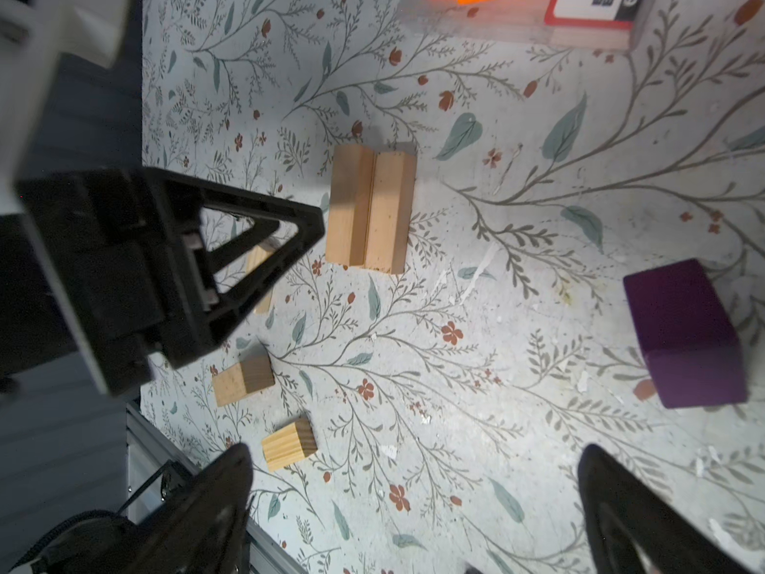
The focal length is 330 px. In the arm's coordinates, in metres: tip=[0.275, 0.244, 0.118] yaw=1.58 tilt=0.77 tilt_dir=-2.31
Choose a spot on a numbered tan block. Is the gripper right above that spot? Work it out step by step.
Numbered tan block: at (288, 445)
Where the gripper would land: (524, 374)
Error right in the picture ≈ -0.202 m
Error up in the picture ≈ -0.084 m
Picture right, in the arm's axes = (cos(yaw), sin(yaw)) = (cos(1.58), sin(1.58)) = (-0.009, 1.000)
Picture up, in the arm's axes = (-sin(yaw), cos(yaw)) = (-1.000, -0.009)
Move = error right · picture right + error up · picture up = -0.202 · (-0.009, 1.000) + (-0.084) · (-1.000, -0.009) = (0.086, -0.201) m
Goal = tip + move = (0.275, 0.244) + (0.086, -0.201) = (0.361, 0.043) m
Distance to move = √(0.086² + (-0.201)²) = 0.219 m
Lined up (within 0.02 m)? 0.219 ≥ 0.02, so no
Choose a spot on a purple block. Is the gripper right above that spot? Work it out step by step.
Purple block: at (690, 345)
Where the gripper would land: (524, 374)
Error right in the picture ≈ 0.069 m
Error up in the picture ≈ 0.026 m
Picture right, in the arm's axes = (cos(yaw), sin(yaw)) = (cos(1.58), sin(1.58)) = (-0.009, 1.000)
Picture up, in the arm's axes = (-sin(yaw), cos(yaw)) = (-1.000, -0.009)
Move = error right · picture right + error up · picture up = 0.069 · (-0.009, 1.000) + 0.026 · (-1.000, -0.009) = (-0.027, 0.069) m
Goal = tip + move = (0.275, 0.244) + (-0.027, 0.069) = (0.248, 0.313) m
Distance to move = √((-0.027)² + 0.069²) = 0.074 m
Lined up (within 0.02 m)? 0.074 ≥ 0.02, so no
